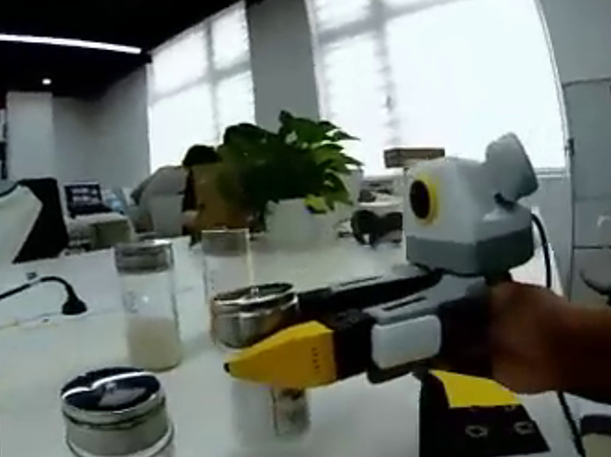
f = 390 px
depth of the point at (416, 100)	2.336 m
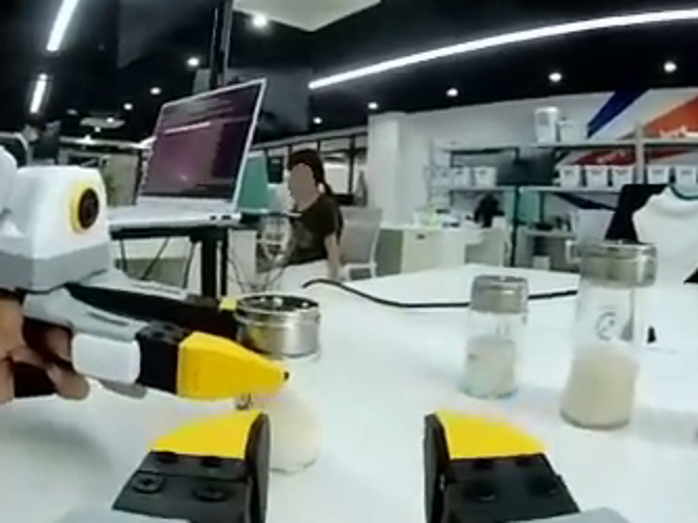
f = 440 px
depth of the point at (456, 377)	0.367 m
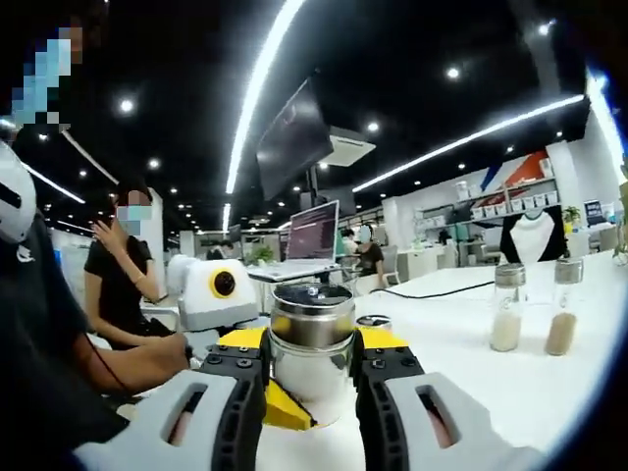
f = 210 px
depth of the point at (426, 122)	2.568 m
